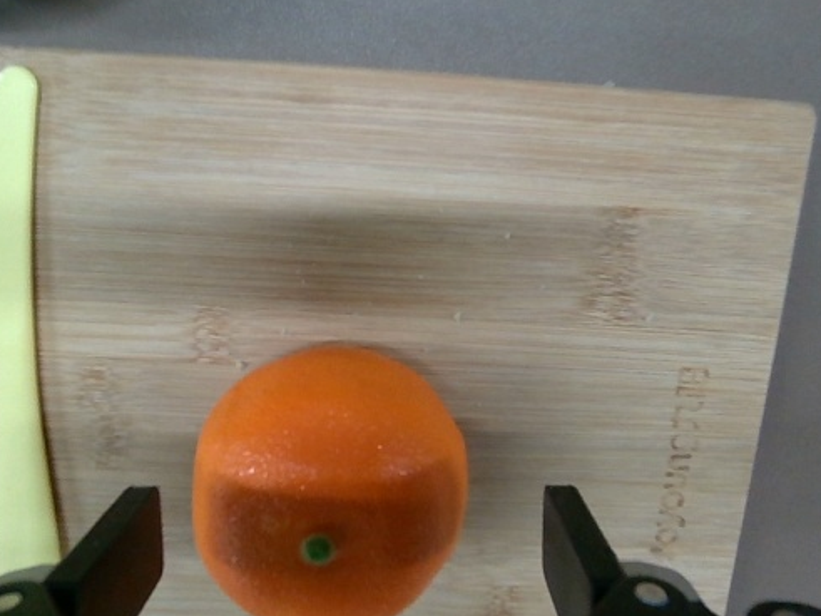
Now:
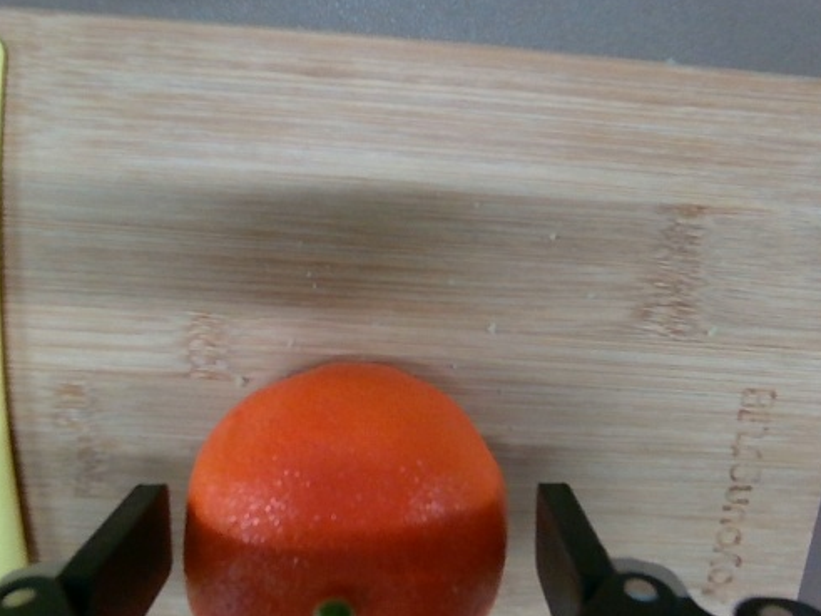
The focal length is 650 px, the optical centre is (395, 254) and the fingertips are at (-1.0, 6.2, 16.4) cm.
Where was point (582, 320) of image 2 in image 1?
[536, 308]
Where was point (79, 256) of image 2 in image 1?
[101, 259]
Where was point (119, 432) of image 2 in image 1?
[135, 411]
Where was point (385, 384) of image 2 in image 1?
[361, 361]
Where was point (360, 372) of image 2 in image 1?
[340, 352]
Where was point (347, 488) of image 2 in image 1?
[327, 443]
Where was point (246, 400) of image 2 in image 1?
[244, 378]
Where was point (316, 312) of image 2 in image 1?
[305, 304]
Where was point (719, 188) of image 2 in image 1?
[651, 192]
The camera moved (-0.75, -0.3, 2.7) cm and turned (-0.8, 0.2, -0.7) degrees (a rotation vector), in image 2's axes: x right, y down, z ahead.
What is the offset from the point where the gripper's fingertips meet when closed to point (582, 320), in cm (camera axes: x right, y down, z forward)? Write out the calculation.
Same point in image 1: (536, 308)
Lens distortion: small
With the camera's turn undone = (536, 308) rotated by (0.8, -0.2, 0.7) degrees = (533, 301)
Shift in x = 533 - 582 = -49 px
Pixels from centre = 533 - 395 = 138 px
Depth = (focal length * move right - pixels from centre * move ahead) / shift = (650 * (-0.75) - 138 * 2.7) / (-49) = (-487.5 - 372.6) / (-49) = -860.1 / (-49) = 17.6 cm
Right of the camera = (x - centre x) * depth / focal length = (582 - 395) * 17.6 / 650 = 5.1 cm
Down from the camera = (y - centre y) * depth / focal length = (320 - 254) * 17.6 / 650 = 1.8 cm
From the fingertips = (right, down, depth) - fingertips = (5.1, 1.8, 17.6) - (-1.0, 6.2, 16.4) = (6.1, -4.4, 1.2) cm
Between the fingers? no
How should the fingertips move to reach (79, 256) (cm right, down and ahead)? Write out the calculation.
Same point in image 1: (101, 259)
Lens distortion: small
With the camera's turn undone = (101, 259) rotated by (0.8, -0.2, 0.7) degrees = (98, 246)
Shift in x = 98 - 79 = 19 px
Pixels from centre = 98 - 395 = -297 px
Depth = (focal length * move right - pixels from centre * move ahead) / shift = (650 * (-0.75) - (-297) * 2.7) / 19 = (-487.5 - (-801.9)) / 19 = 314.4 / 19 = 16.5 cm
Right of the camera = (x - centre x) * depth / focal length = (79 - 395) * 16.5 / 650 = -8.0 cm
Down from the camera = (y - centre y) * depth / focal length = (256 - 254) * 16.5 / 650 = 0.1 cm
From the fingertips = (right, down, depth) - fingertips = (-8.0, 0.1, 16.5) - (-1.0, 6.2, 16.4) = (-7.0, -6.1, 0.1) cm
Between the fingers? no
